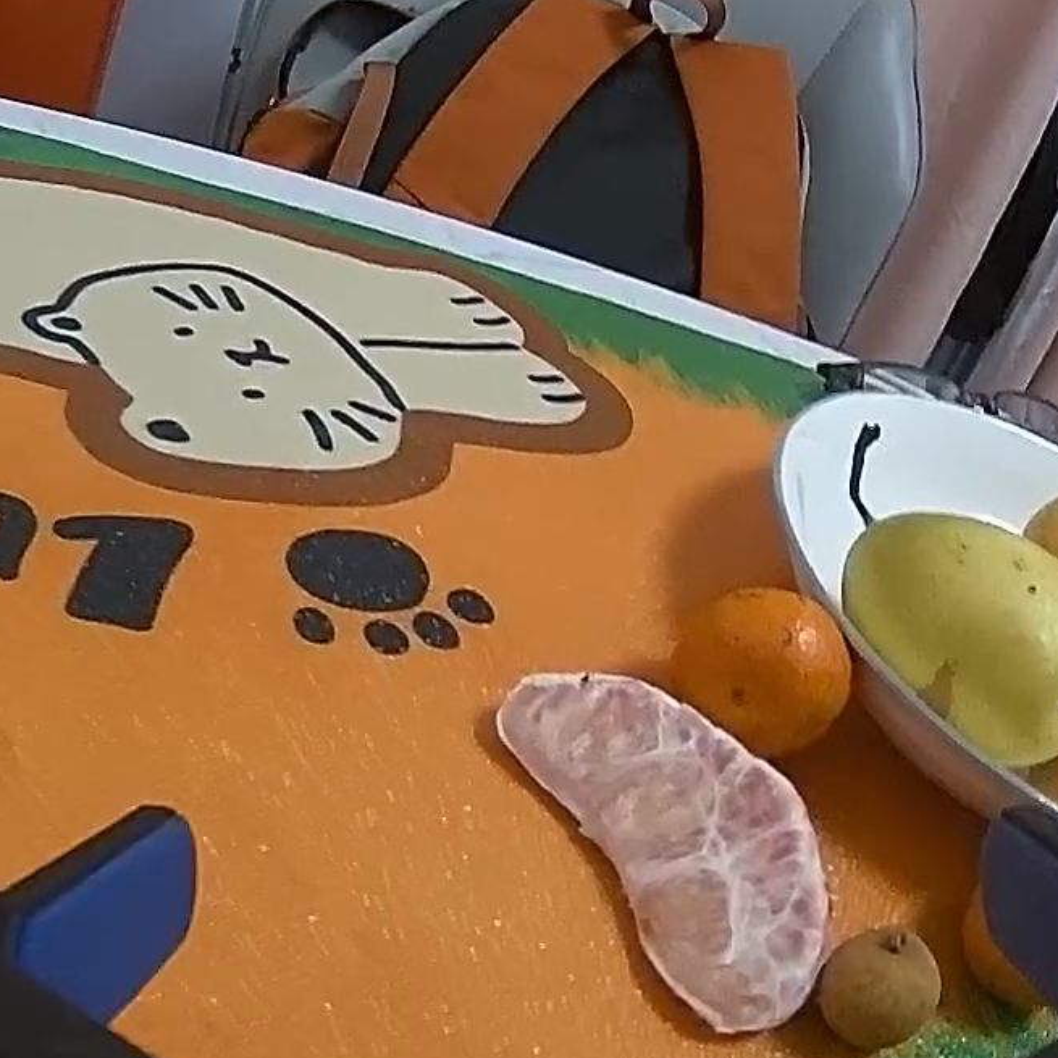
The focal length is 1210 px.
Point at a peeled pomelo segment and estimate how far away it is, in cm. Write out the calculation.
Location: (706, 835)
Opposite edges: (616, 875), (774, 769)
Size in pixels = sqrt((774 - 616)^2 + (875 - 769)^2) = 190 px
Actual size ≈ 4.2 cm
Depth = focal length * actual size / size in pixels = 1210 * 4.2 / 190 = 26.7 cm
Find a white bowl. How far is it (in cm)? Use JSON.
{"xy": [940, 456], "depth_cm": 40.9}
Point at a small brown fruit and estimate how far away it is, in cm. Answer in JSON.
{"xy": [877, 981], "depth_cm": 22.5}
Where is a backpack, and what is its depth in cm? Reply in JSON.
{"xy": [564, 121], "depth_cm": 70.8}
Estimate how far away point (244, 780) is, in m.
0.239
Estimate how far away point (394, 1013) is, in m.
0.209
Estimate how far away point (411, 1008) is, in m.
0.211
